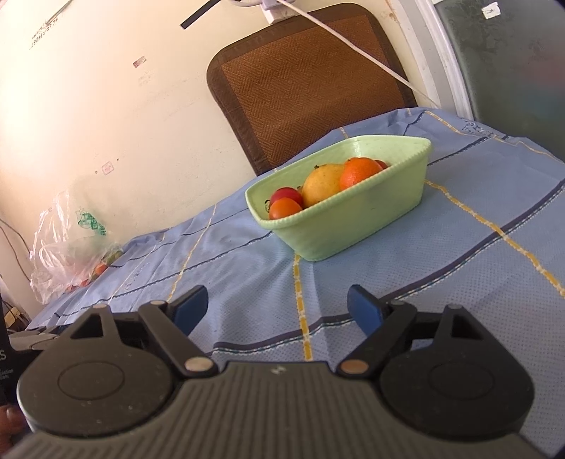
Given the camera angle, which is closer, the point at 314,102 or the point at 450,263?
the point at 450,263

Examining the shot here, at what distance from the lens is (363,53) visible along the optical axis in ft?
1.158

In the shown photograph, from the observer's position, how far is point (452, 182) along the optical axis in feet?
0.726

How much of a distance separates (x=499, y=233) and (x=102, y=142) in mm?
711

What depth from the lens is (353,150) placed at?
0.335m

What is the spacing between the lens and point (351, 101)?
47.4 centimetres

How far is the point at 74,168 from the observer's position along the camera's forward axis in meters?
0.528

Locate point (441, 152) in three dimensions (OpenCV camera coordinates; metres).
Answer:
(0.219, -0.099, 0.290)

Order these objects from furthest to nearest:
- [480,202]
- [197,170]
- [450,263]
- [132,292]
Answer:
[197,170] → [132,292] → [480,202] → [450,263]

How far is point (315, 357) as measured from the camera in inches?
5.49

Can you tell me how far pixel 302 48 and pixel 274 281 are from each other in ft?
1.444

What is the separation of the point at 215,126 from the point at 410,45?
0.468 meters

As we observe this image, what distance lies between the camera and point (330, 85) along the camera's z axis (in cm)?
46.0

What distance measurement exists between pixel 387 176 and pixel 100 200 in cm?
65.7

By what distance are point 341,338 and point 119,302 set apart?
1.100 ft

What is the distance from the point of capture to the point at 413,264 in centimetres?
16.3

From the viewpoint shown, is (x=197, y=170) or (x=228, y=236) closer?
(x=228, y=236)

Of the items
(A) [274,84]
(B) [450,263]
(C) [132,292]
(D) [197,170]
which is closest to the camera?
(B) [450,263]

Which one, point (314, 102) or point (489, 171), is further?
point (314, 102)

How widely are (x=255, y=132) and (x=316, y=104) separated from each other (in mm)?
132

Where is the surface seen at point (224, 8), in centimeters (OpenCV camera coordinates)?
(-10.7, -45.1, 39.9)

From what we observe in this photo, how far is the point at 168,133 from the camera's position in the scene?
51.1 cm

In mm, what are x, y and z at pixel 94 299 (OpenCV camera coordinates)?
(-341, 136, 399)
